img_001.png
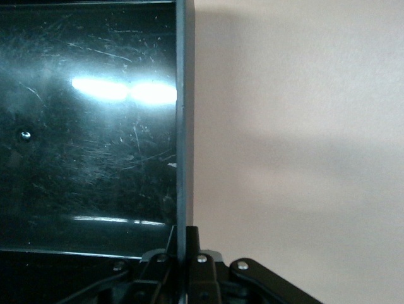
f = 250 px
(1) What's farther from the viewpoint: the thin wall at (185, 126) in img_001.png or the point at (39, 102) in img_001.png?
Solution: The point at (39, 102) in img_001.png is the more distant one.
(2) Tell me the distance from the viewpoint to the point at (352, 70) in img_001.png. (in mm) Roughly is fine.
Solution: I'd say 213 mm.
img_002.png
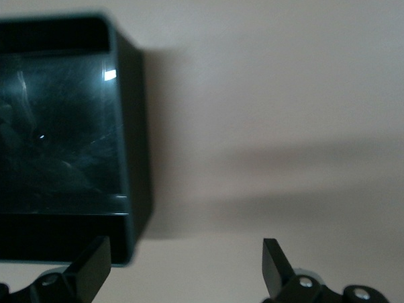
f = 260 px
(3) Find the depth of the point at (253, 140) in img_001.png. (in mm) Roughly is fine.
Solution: The point at (253, 140) in img_001.png sits about 230 mm away.
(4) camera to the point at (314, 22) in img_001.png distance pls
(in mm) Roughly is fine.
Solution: Approximately 205 mm.
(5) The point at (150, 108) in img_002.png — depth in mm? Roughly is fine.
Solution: 326 mm, roughly.
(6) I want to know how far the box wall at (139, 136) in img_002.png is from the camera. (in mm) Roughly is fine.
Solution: Depth: 292 mm.
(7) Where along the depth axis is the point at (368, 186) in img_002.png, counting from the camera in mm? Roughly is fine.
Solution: I'd say 313 mm.
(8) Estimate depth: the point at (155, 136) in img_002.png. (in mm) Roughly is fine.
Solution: The point at (155, 136) in img_002.png sits about 332 mm away.
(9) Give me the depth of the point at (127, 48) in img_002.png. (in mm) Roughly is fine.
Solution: 261 mm or so.
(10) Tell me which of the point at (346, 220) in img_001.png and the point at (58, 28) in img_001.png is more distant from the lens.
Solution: That would be the point at (346, 220) in img_001.png.
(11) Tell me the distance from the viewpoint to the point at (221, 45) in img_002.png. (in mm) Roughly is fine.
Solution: The point at (221, 45) in img_002.png sits about 305 mm away.
